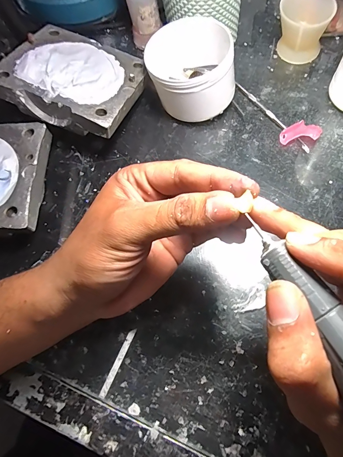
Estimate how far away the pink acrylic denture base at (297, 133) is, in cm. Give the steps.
Endpoints: (279, 135), (322, 129)
Real size ≈ 4.9 cm
Size in pixels = sqrt((322 - 279)^2 + (135 - 129)^2) = 43 px
Focal length ≈ 290 px
Distance from the camera = focal length * real size / size in pixels = 290 * 4.9 / 43 = 33.0 cm
